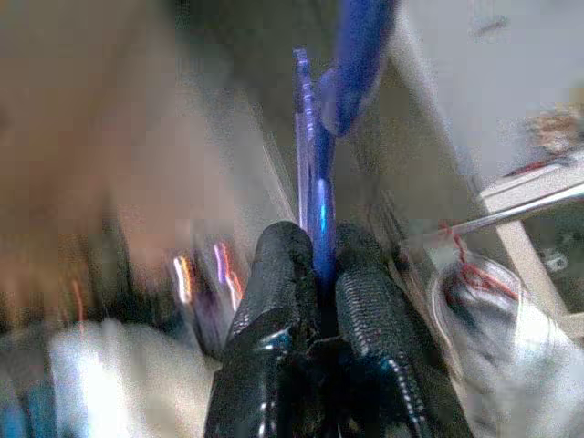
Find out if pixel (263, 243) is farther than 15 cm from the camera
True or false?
False
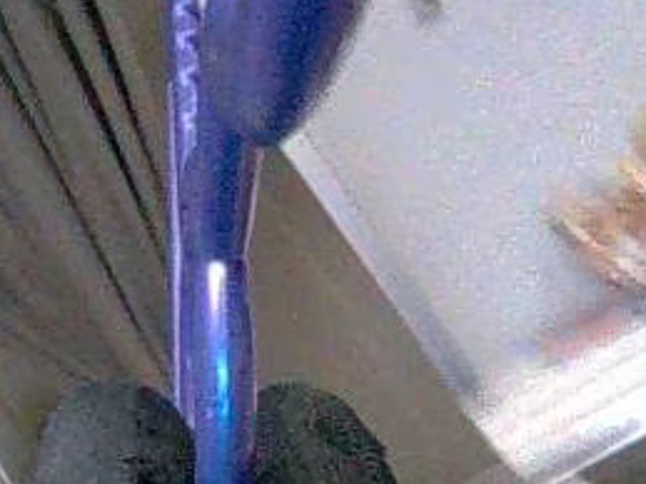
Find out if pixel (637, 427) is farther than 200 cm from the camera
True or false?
False
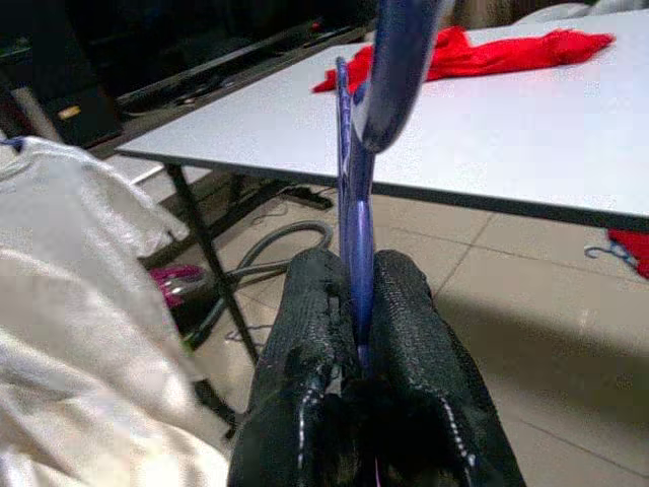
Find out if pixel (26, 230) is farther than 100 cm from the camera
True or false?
False
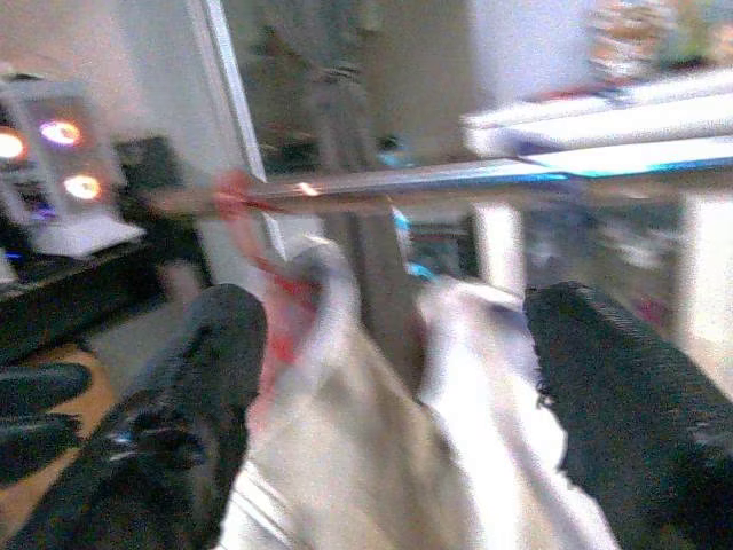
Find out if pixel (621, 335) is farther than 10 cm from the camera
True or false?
False
